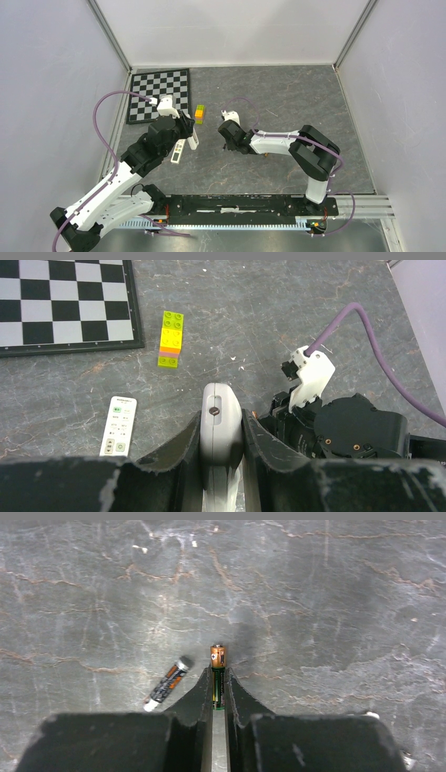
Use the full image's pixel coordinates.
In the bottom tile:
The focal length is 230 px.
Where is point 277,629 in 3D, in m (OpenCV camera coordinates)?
(0.036, -0.011, 0.147)

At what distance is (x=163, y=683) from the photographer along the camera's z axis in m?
0.149

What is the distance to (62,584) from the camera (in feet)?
0.479

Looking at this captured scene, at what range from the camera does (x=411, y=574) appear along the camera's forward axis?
5.46 inches

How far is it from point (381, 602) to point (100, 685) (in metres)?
0.194

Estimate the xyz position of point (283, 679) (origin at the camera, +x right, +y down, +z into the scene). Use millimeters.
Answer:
(41, 22, 153)

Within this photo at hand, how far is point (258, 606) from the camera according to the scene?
0.475ft

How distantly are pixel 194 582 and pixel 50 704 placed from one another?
0.443 ft

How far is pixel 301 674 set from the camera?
0.152 metres

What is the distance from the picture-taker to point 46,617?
15.0 centimetres

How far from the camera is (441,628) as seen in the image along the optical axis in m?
0.144

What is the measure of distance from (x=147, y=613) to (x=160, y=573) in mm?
27

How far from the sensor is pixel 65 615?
0.491 feet

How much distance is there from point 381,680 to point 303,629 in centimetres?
6.4
